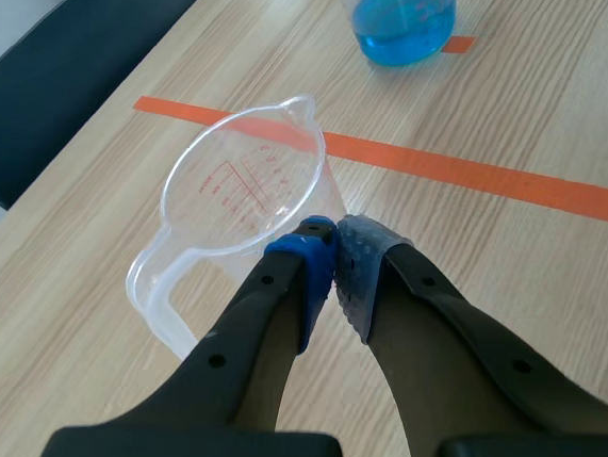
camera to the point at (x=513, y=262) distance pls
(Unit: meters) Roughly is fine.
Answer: 0.22 m
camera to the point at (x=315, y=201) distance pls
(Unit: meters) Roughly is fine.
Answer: 0.19 m
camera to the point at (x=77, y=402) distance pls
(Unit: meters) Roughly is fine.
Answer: 0.28 m
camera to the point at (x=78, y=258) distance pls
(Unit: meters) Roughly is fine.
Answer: 0.37 m
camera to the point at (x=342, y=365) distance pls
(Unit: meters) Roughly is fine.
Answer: 0.23 m
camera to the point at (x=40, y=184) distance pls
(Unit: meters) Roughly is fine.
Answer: 0.47 m
